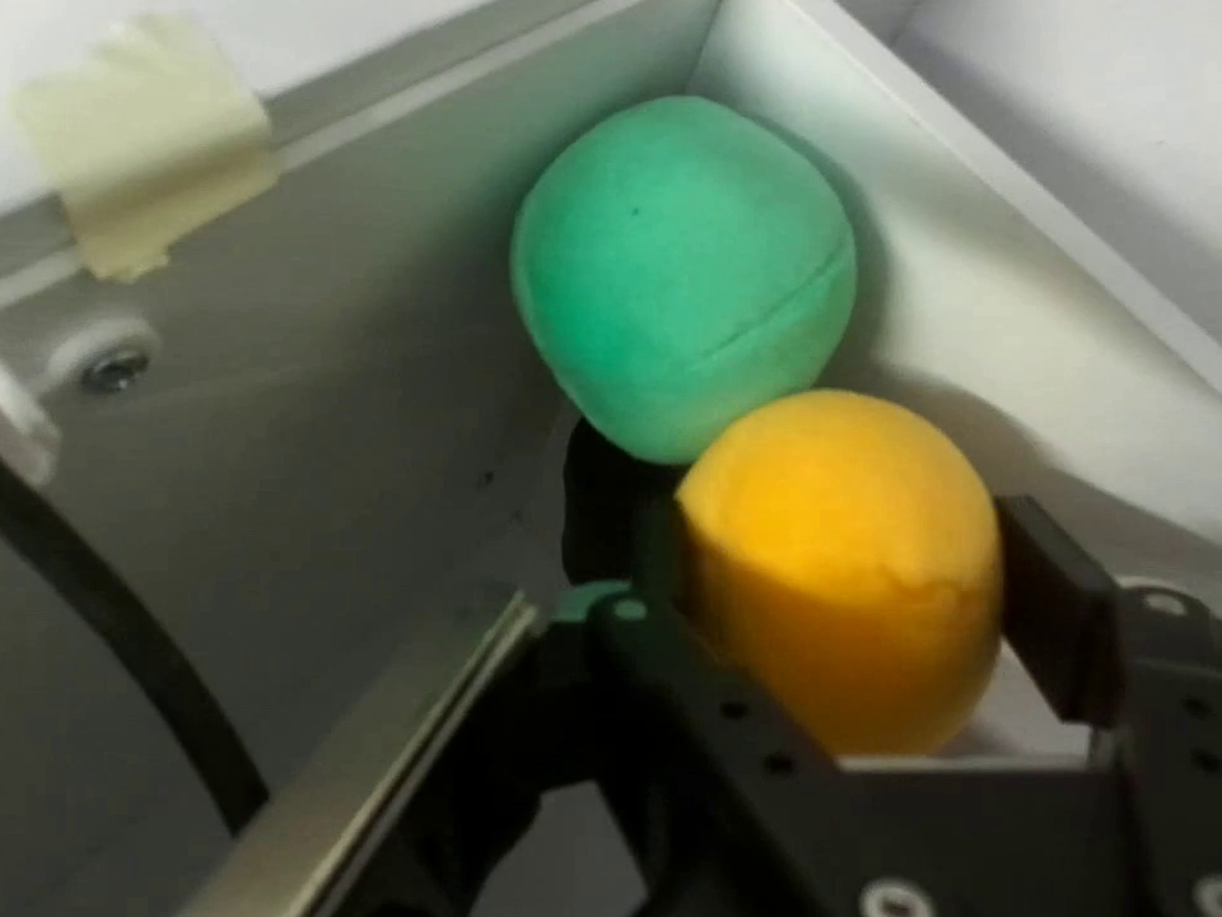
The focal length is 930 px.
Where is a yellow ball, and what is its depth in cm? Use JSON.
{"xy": [843, 575], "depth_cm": 13.6}
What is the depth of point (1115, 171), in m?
0.256
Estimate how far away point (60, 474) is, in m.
0.136
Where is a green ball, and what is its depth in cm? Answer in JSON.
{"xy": [684, 273], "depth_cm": 15.7}
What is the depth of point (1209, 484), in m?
0.160
